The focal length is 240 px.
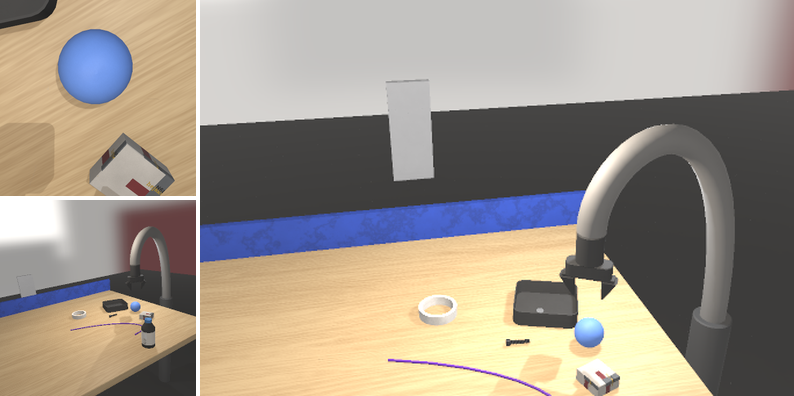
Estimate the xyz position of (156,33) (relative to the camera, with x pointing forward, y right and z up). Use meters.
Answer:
(0.244, 0.059, 0.065)

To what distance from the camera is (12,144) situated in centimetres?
26.9

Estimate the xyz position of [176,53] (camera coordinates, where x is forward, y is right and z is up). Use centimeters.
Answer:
(24.9, 8.0, 4.6)

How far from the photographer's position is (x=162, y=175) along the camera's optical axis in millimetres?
248

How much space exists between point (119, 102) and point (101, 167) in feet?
0.234

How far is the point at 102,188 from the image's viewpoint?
0.821ft

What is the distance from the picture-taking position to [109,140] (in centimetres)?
27.0

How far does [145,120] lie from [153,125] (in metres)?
0.010

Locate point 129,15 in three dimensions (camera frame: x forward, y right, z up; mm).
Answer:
(239, 31, 82)

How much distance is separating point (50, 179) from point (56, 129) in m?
0.063

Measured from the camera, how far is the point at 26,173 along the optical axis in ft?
0.909

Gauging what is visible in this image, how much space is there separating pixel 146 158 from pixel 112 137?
45mm

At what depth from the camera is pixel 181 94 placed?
0.259m

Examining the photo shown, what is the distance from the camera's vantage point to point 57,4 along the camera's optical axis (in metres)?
0.236

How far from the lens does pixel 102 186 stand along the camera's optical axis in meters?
0.250

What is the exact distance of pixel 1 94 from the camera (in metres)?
0.255
